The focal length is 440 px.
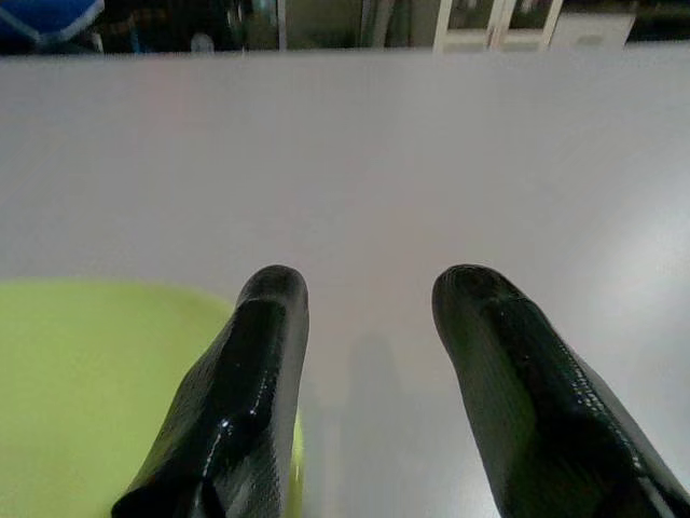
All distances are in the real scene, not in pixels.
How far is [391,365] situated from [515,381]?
0.076m

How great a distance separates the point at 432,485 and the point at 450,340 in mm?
40

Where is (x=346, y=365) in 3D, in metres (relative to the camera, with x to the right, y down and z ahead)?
(0.001, 0.035, 0.139)

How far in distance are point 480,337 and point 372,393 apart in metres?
0.062

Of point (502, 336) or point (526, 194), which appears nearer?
point (502, 336)

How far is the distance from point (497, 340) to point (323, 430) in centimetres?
6.9

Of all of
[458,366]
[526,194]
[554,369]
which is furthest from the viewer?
[526,194]

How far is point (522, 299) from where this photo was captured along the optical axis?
3.13 inches

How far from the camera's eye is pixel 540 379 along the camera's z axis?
63 mm

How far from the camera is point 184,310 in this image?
0.149 metres

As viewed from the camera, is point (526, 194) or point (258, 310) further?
point (526, 194)

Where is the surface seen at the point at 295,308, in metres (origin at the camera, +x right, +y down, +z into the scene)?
(-0.009, 0.010, 0.086)

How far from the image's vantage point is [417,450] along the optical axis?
117 millimetres

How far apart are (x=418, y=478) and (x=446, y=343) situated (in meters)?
0.038

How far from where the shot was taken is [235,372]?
6.4cm

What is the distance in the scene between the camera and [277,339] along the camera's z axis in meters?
0.071

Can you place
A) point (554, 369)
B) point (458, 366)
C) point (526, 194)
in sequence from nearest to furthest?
point (554, 369), point (458, 366), point (526, 194)

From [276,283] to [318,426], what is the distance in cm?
5.5

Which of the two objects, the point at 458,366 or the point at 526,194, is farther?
the point at 526,194

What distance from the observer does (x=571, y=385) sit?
0.201 feet

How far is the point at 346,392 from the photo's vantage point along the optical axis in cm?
13.2

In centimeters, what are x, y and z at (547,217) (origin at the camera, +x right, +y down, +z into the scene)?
(10.3, -2.0, 21.9)

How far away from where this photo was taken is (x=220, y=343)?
7.1cm
